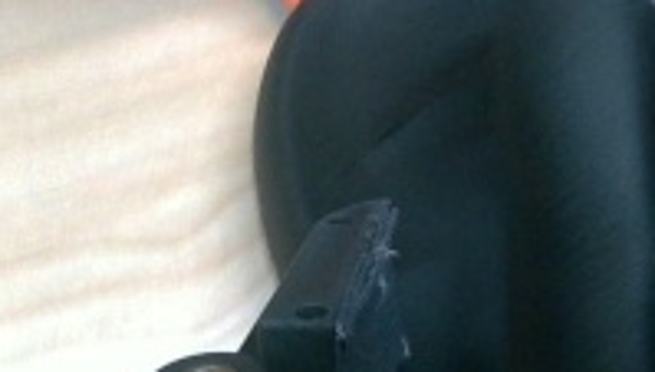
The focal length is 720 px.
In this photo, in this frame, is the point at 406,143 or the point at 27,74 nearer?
the point at 406,143

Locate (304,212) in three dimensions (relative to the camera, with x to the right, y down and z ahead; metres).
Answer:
(-0.005, 0.006, 0.173)

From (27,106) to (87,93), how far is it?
0.015 meters

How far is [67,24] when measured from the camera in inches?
9.27

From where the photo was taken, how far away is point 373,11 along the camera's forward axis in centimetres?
20.4

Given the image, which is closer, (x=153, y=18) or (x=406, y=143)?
(x=406, y=143)

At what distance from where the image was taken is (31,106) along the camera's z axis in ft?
0.702

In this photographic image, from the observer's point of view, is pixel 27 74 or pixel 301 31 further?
pixel 27 74

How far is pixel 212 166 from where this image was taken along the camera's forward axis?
0.194 m

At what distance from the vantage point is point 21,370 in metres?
0.162

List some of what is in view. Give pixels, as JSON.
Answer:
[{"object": "strap", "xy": [580, 251]}]

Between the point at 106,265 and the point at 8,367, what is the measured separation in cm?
2.9

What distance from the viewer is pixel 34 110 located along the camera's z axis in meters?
0.213

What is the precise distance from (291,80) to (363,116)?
0.83 inches

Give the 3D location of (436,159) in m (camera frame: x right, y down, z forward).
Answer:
(0.028, -0.007, 0.180)

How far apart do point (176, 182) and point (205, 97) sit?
3.1 cm

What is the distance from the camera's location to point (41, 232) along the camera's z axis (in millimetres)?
186

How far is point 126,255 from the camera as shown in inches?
7.05
